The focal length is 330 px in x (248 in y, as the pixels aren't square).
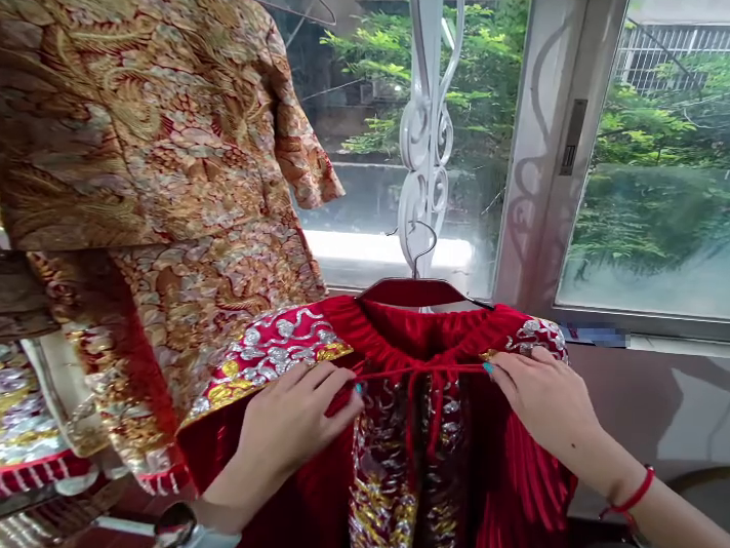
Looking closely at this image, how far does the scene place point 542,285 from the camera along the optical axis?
0.731 metres

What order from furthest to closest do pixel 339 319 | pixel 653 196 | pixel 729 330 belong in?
pixel 653 196 → pixel 729 330 → pixel 339 319

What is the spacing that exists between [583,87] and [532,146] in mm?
157

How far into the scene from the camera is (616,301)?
0.712 m

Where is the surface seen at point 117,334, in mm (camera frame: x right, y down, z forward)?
(-282, 87, 500)

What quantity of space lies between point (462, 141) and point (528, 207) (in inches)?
188.12

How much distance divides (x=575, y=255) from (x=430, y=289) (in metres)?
1.956

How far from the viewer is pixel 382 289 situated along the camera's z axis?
39.0cm

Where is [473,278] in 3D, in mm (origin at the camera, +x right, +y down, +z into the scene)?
(266, 20, 799)

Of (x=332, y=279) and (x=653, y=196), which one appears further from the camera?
(x=653, y=196)

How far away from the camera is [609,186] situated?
263.6 cm

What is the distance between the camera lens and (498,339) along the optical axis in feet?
1.287

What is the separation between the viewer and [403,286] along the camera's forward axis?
1.255 ft

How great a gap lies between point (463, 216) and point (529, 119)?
0.967ft

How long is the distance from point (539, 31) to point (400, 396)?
2.519 feet

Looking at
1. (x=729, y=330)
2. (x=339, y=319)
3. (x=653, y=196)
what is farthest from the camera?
(x=653, y=196)

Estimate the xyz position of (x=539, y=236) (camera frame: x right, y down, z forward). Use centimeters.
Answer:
(37.9, -10.2, 65.7)

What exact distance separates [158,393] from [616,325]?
2.975ft

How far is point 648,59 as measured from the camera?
13.335ft

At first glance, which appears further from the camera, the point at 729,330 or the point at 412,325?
the point at 729,330

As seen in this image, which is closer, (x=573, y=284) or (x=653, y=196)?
(x=573, y=284)

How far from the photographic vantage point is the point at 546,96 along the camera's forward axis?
486 millimetres

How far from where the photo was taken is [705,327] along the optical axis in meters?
0.663
